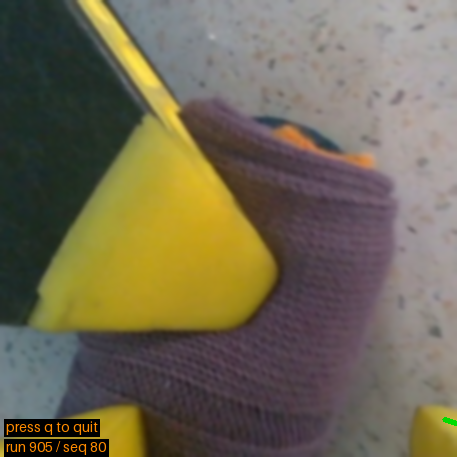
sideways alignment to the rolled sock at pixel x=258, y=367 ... Left by 3 millimeters.
